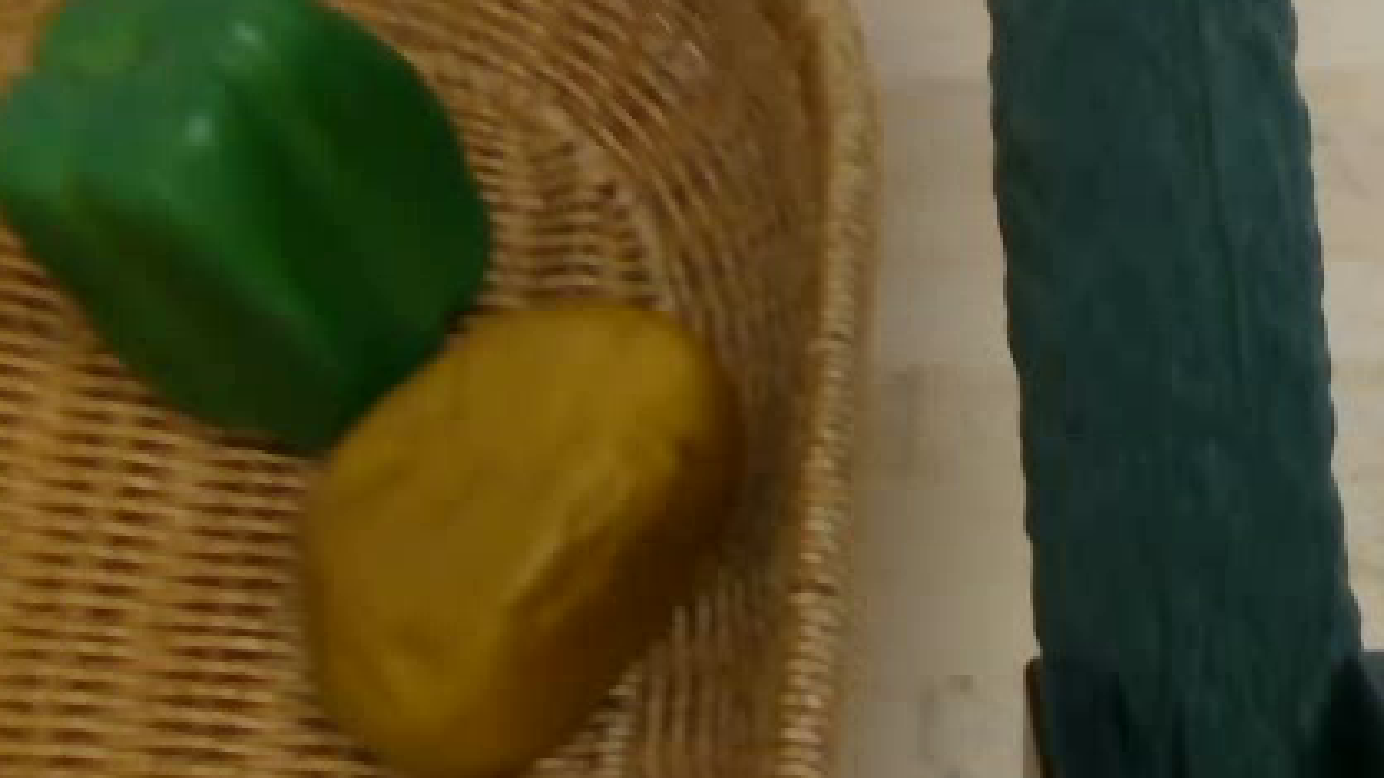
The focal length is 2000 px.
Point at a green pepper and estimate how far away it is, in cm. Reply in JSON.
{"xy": [220, 160], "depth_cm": 34.4}
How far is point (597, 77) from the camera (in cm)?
43.4
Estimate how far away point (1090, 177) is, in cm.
20.2
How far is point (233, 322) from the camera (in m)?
0.361
